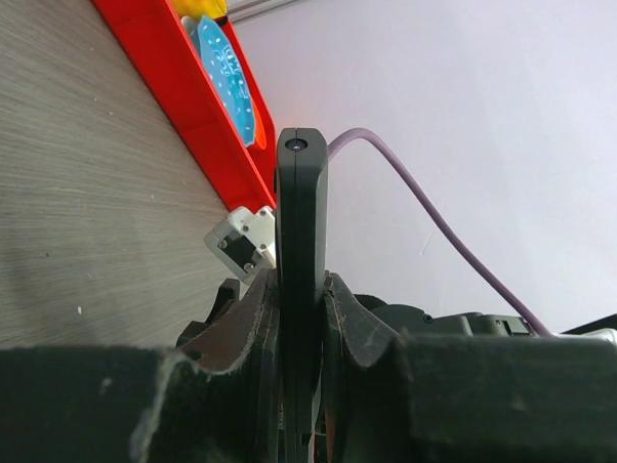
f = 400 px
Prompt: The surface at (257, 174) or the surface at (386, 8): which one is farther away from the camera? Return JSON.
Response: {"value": "surface at (386, 8)"}

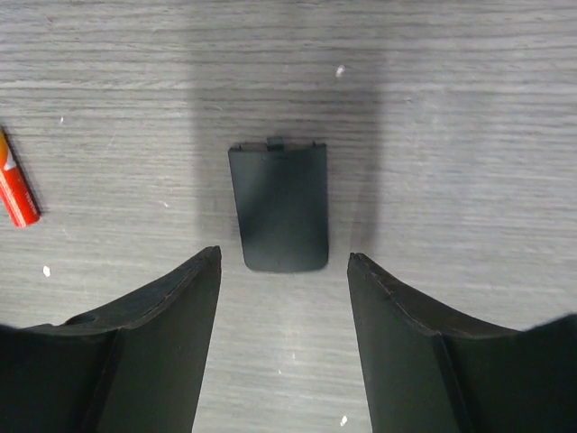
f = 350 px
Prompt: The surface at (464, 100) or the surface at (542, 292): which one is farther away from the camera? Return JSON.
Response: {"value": "surface at (542, 292)"}

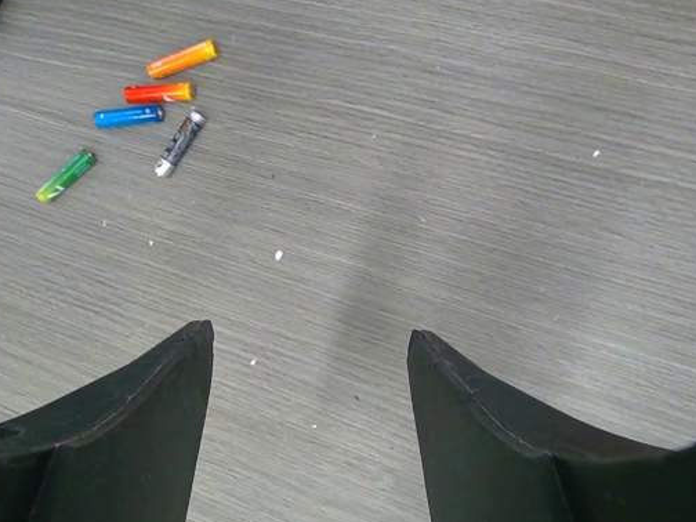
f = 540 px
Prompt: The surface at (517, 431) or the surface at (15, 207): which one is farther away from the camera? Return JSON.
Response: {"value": "surface at (15, 207)"}

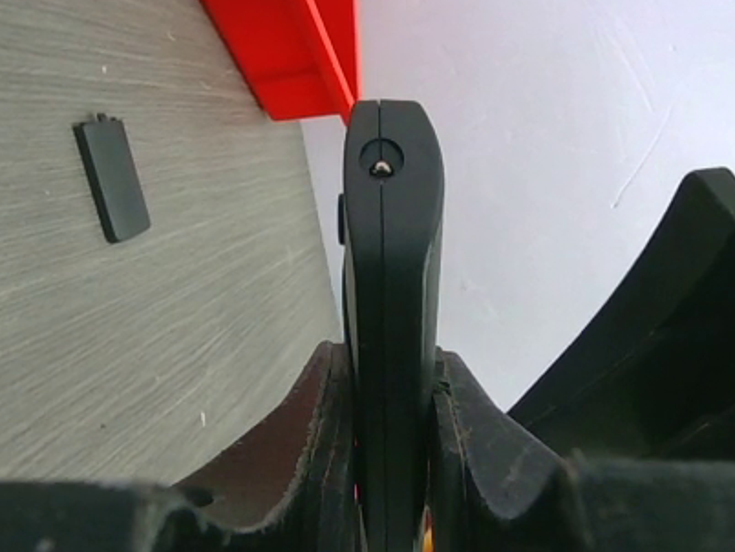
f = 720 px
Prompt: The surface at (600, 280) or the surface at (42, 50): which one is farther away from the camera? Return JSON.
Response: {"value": "surface at (600, 280)"}

